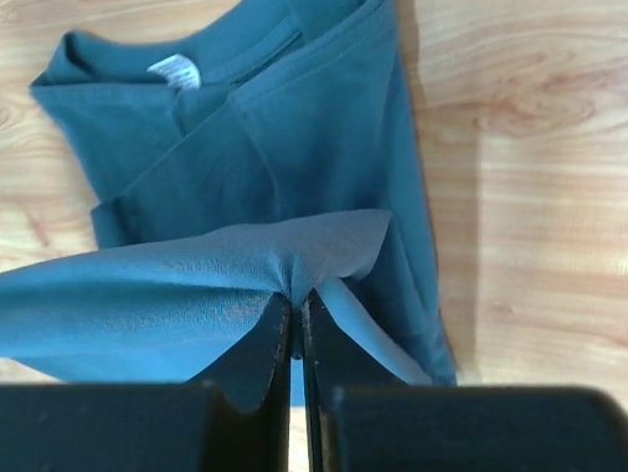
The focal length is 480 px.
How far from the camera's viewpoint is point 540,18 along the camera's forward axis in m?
0.187

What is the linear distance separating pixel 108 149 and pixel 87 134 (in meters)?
0.016

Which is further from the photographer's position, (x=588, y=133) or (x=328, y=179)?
(x=328, y=179)

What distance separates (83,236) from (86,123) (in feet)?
0.372

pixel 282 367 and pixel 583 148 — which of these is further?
pixel 583 148

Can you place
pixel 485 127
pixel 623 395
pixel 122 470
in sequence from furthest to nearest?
pixel 623 395 > pixel 485 127 > pixel 122 470

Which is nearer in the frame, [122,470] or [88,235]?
[122,470]

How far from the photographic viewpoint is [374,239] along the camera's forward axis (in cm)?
21.3

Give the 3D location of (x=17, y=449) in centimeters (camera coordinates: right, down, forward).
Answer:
(-1.9, 1.4, 3.1)

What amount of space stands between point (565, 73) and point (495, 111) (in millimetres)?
29

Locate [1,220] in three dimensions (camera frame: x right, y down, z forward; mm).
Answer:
(-279, -14, 419)

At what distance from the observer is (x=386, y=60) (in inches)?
8.17

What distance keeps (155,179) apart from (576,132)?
231 millimetres

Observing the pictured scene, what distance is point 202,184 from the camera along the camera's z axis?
286 mm

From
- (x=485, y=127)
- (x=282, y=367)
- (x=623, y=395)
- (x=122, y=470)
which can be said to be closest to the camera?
(x=122, y=470)

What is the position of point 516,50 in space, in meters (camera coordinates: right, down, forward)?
(0.082, -0.075, 0.195)

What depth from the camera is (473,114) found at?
0.701 feet

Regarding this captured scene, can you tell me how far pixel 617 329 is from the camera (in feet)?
0.749

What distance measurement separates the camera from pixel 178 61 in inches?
10.19

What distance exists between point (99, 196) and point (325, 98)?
19.3 centimetres

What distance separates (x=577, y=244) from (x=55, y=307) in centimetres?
23.8

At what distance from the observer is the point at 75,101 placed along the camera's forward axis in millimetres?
290

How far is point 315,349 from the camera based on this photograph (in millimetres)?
94
